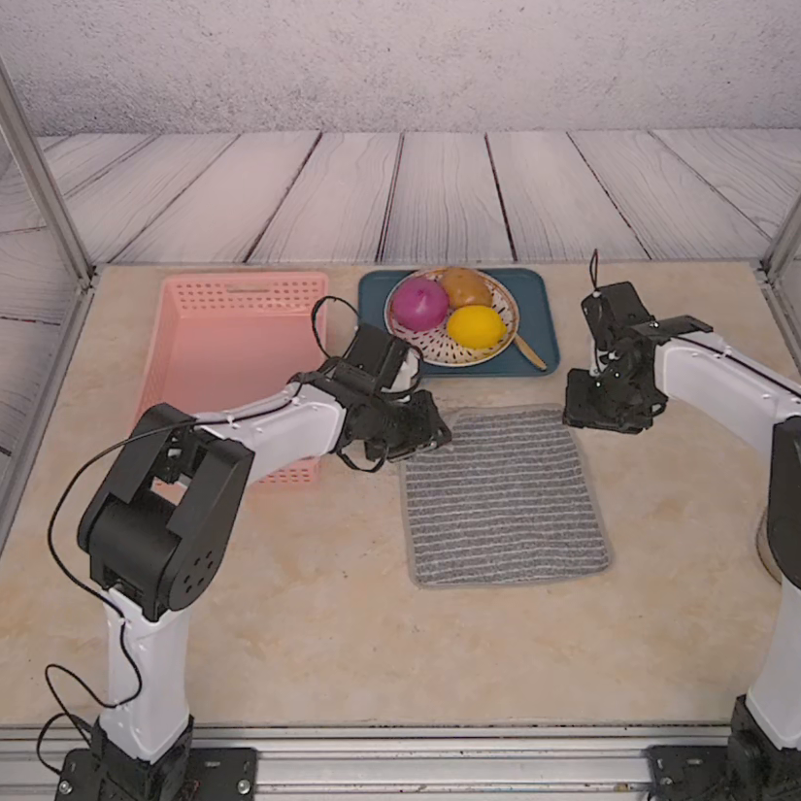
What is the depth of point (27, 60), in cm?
98.9
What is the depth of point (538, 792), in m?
0.76
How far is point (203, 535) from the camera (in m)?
0.52
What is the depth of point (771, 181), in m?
1.15
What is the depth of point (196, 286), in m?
1.12
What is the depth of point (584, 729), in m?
0.81
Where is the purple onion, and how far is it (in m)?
(419, 304), 1.095 m
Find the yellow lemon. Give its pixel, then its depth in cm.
(472, 326), 110.0 cm
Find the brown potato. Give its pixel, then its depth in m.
(466, 286), 1.138 m
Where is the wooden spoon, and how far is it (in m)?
(521, 345), 1.125 m
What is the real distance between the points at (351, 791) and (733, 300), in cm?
91.8
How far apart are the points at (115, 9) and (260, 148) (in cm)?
26.5
